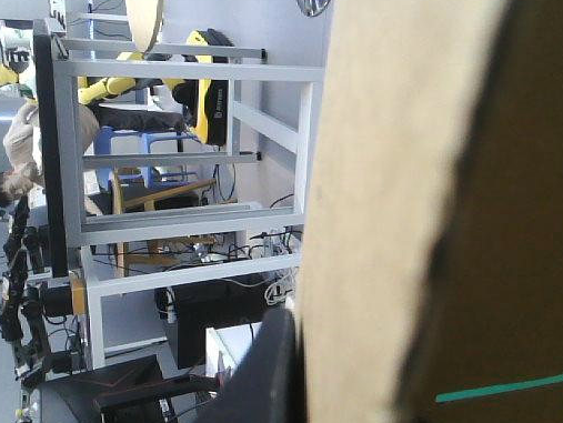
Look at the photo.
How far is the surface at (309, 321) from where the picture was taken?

10 centimeters

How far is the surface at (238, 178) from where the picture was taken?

360 centimeters

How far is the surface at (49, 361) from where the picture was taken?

210 centimeters

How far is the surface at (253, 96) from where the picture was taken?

315 centimeters

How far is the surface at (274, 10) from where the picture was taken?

281 centimeters

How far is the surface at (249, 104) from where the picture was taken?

321 centimeters

